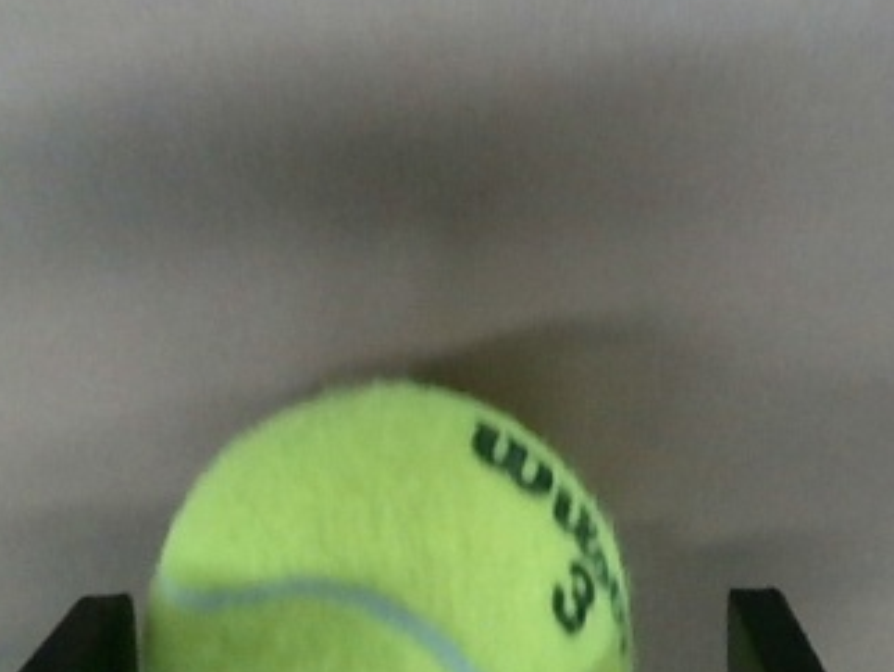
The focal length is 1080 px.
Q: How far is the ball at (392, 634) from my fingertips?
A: 4.4 cm
